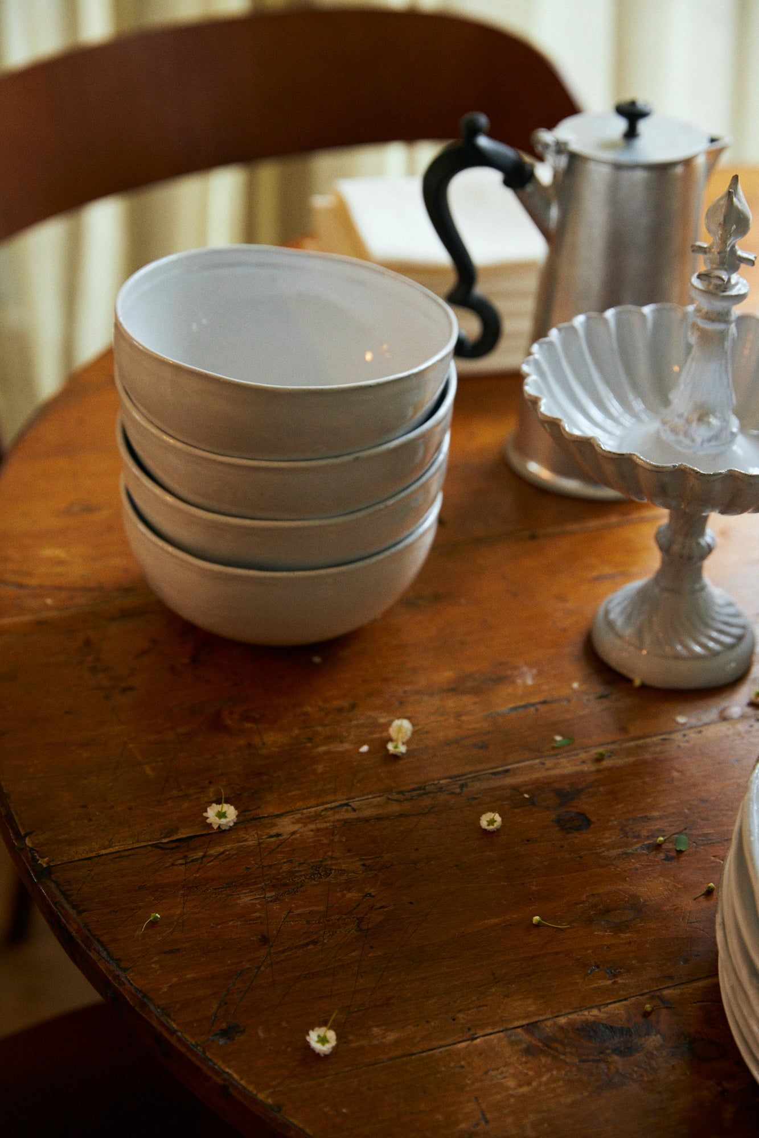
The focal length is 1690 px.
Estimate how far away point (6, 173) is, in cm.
114.2
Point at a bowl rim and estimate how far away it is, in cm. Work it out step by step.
Location: (288, 256)
Edge pixels: (118, 297), (456, 331)
Span in pixels = √((456 - 118)² + (331 - 297)²) = 340 px
True span ≈ 16.2 cm
Depth = focal length × true span / span in pixels = 1690 × 16.2 / 340 = 80.5 cm
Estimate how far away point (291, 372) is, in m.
0.84
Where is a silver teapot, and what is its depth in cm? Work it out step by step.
Location: (587, 233)
Edge pixels: (508, 458), (631, 100)
Span in pixels = √((631 - 508)² + (458 - 100)²) = 379 px
True span ≈ 19.3 cm
Depth = focal length × true span / span in pixels = 1690 × 19.3 / 379 = 86.1 cm
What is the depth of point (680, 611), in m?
0.78
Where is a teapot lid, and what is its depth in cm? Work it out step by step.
Location: (631, 135)
Edge pixels: (553, 131), (714, 141)
Span in pixels = √((714 - 553)² + (141 - 131)²) = 161 px
True span ≈ 8.1 cm
Depth = focal length × true span / span in pixels = 1690 × 8.1 / 161 = 85.0 cm
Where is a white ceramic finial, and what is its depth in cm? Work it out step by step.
Location: (711, 333)
Edge pixels: (695, 449), (734, 174)
Span in pixels = √((734 - 695)² + (449 - 174)²) = 278 px
True span ≈ 12.3 cm
Depth = focal length × true span / span in pixels = 1690 × 12.3 / 278 = 74.8 cm
